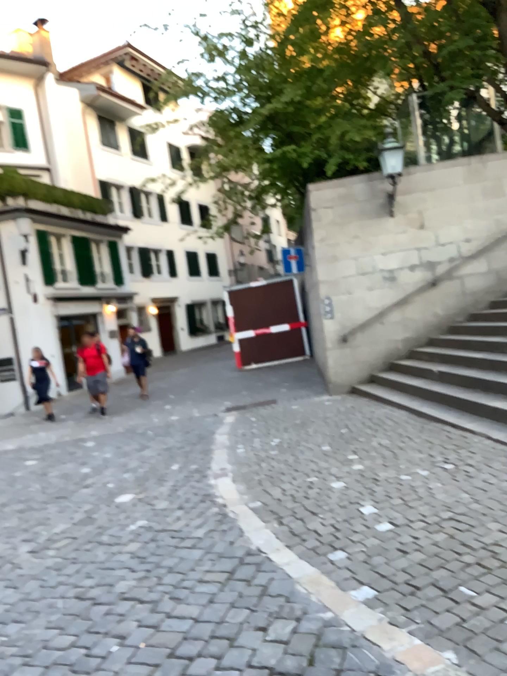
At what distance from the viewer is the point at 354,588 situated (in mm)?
2859

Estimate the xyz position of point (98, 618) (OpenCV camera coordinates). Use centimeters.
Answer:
(-80, 149, 296)

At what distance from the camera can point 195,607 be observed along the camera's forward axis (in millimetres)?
2908

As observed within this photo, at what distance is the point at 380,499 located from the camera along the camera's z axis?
403cm

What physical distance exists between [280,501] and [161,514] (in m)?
0.95

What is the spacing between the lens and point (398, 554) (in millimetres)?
3148

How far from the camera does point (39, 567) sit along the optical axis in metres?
3.74

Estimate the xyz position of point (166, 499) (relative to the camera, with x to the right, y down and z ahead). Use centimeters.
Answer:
(-74, 145, 490)

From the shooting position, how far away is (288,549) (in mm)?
3482

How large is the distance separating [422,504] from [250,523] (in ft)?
3.91

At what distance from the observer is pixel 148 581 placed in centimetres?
331

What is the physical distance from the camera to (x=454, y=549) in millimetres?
3098

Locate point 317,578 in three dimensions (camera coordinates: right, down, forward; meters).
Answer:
(0.35, 1.32, 3.04)

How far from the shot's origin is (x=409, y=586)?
9.16 feet
